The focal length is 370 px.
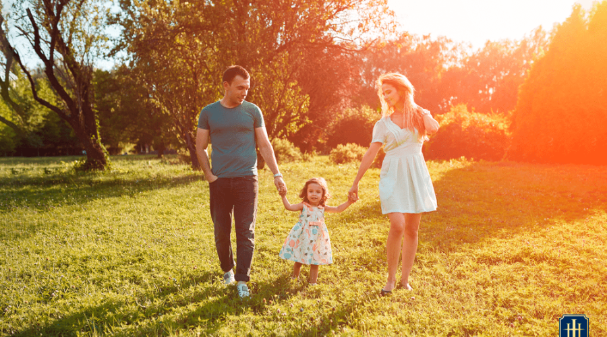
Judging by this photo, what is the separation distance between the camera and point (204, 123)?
3920 millimetres

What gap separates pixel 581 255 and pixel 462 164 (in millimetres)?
11400

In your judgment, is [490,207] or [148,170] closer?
[490,207]

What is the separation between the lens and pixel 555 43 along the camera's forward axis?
1498 centimetres

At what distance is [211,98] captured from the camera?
14016 millimetres

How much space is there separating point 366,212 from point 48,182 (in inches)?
455

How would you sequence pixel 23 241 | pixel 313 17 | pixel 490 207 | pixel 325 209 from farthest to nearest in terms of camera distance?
pixel 313 17 > pixel 490 207 > pixel 23 241 > pixel 325 209

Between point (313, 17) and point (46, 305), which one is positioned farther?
point (313, 17)

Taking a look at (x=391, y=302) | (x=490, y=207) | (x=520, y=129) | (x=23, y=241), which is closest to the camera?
(x=391, y=302)

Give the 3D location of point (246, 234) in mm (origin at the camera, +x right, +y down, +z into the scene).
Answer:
(-617, 712, 3955)

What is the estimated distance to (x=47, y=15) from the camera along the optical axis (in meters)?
13.2

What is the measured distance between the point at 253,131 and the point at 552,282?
12.5 ft

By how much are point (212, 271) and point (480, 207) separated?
616cm

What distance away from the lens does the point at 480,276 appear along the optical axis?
4406mm

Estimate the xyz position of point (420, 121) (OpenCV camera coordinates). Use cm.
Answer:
(123, -49, 384)

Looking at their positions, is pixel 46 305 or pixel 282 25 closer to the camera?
pixel 46 305

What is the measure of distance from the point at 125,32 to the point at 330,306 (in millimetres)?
13616

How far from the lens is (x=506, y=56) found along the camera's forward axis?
42.9 meters

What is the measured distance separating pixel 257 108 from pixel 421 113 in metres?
1.80

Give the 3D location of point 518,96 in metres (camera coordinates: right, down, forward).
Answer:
(9.68, -3.26, 16.42)

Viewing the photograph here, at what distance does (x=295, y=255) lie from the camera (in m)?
4.29

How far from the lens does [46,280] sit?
4.53 metres

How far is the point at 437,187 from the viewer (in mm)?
10656
